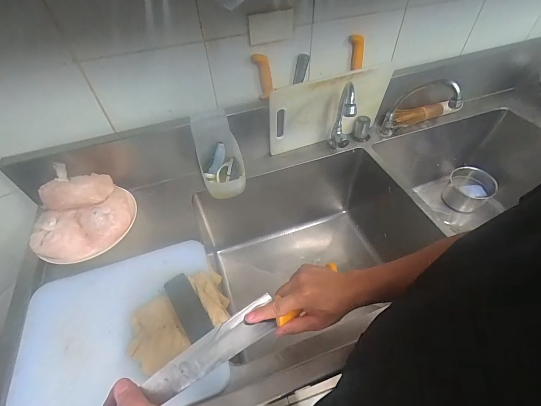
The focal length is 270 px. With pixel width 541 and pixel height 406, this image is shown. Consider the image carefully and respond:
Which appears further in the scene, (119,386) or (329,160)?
(329,160)

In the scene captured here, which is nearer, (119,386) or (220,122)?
(119,386)

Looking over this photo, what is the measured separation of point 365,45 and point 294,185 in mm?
503

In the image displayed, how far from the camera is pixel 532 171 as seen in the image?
1.044 metres

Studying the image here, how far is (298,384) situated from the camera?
49.5 cm

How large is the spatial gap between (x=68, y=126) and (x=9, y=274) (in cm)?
55.4

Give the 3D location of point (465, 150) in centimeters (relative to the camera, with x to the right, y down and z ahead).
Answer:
(84.6, -23.0, 118.9)

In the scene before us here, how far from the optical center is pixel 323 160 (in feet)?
3.142

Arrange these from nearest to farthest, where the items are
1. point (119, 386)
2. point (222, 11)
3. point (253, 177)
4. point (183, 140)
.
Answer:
point (119, 386) → point (222, 11) → point (183, 140) → point (253, 177)

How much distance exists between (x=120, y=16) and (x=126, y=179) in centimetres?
42.3

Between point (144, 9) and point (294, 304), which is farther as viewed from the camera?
point (144, 9)

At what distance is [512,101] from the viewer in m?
1.093

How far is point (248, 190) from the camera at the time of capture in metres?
1.005

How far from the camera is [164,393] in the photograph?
12.38 inches

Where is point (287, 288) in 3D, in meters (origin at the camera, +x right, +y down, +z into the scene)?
(0.026, 0.128, 0.413)

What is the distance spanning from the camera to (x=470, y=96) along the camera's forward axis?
1.045 m

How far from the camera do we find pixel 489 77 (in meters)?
1.016

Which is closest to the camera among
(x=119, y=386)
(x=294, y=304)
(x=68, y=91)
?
(x=119, y=386)

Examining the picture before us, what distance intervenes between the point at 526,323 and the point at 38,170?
106.9 centimetres

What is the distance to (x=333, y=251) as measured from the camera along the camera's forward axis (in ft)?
3.795

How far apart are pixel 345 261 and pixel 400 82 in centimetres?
68.9

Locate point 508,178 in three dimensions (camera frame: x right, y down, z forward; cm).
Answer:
(93.3, -9.6, 107.7)

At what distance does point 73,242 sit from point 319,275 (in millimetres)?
626
